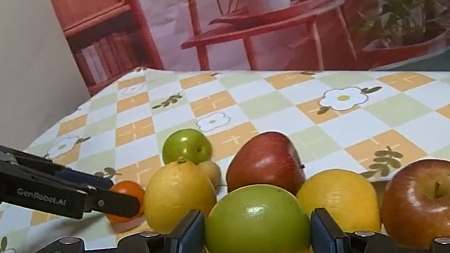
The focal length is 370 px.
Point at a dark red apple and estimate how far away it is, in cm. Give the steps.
Location: (267, 159)
Edges: (232, 160), (301, 164)
Apparent size = √((301 − 232)² + (164 − 160)²) = 69 px
Actual size ≈ 5.0 cm
Depth = focal length × actual size / apparent size = 370 × 5.0 / 69 = 26.8 cm
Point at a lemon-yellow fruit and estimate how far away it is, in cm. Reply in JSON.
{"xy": [344, 192], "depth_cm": 20.4}
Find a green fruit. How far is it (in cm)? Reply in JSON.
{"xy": [256, 239], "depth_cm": 12.4}
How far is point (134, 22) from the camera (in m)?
0.84
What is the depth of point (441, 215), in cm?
16.9
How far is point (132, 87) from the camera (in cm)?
62.3
